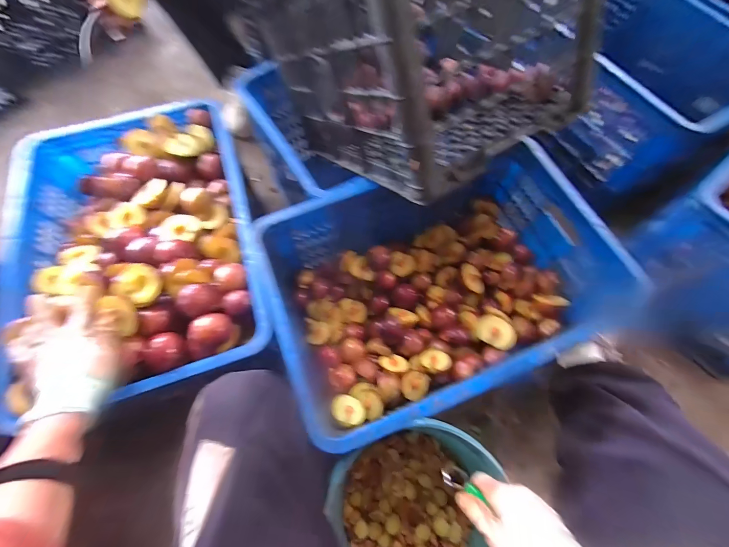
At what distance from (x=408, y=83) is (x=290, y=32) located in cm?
31.4

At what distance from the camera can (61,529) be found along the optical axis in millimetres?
279

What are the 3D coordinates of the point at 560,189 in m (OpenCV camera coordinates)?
(0.333, -0.143, 0.547)

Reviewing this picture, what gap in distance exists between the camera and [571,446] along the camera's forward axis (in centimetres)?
46.5

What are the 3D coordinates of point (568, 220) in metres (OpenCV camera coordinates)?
(0.356, -0.093, 0.562)

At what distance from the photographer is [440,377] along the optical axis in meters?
0.59

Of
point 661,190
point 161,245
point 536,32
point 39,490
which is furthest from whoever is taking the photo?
point 661,190

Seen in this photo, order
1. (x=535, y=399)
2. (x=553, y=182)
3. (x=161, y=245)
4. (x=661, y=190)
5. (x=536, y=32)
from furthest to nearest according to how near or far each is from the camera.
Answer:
(x=661, y=190) > (x=535, y=399) > (x=553, y=182) > (x=161, y=245) > (x=536, y=32)

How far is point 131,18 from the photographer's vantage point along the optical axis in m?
0.51

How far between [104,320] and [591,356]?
81.5 centimetres

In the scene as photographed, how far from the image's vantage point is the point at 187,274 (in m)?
0.47

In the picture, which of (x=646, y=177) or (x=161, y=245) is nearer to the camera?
(x=161, y=245)

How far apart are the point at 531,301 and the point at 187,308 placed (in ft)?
2.05

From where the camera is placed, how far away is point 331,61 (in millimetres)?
469

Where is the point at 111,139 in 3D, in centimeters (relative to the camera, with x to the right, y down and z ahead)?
(-52.8, -28.0, 67.1)

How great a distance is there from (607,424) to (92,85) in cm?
149.6

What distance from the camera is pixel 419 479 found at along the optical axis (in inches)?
22.79

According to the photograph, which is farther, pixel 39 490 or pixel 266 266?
pixel 266 266

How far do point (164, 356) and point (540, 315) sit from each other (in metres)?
0.64

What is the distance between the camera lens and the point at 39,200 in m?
0.59

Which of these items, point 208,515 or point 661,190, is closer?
point 208,515

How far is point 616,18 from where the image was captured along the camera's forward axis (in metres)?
1.04

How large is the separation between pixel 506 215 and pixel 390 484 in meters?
0.58
